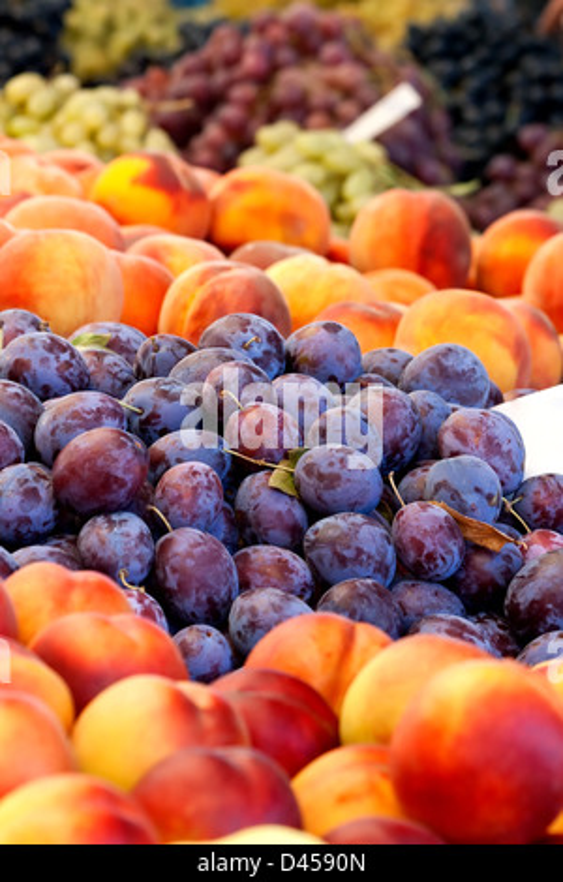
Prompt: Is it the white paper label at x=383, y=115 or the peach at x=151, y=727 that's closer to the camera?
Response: The peach

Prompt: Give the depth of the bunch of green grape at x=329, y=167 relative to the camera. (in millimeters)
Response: About 1447 mm

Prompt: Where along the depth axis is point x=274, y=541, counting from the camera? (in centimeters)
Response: About 83.3 cm

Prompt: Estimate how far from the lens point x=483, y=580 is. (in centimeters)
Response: About 84.3 cm

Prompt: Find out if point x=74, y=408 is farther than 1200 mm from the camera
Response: No

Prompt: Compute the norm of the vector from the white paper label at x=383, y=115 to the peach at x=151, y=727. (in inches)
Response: About 35.5 in

